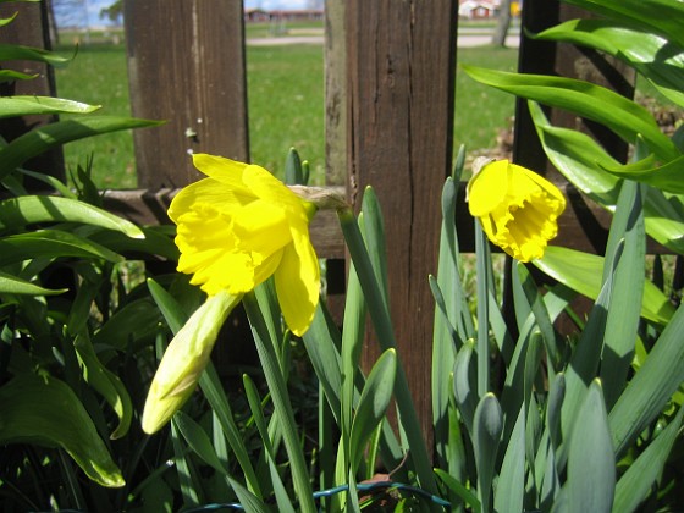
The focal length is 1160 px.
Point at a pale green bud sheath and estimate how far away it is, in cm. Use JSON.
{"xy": [186, 360], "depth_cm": 56.2}
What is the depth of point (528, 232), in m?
0.636
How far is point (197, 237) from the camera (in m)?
0.584
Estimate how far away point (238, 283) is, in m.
0.569
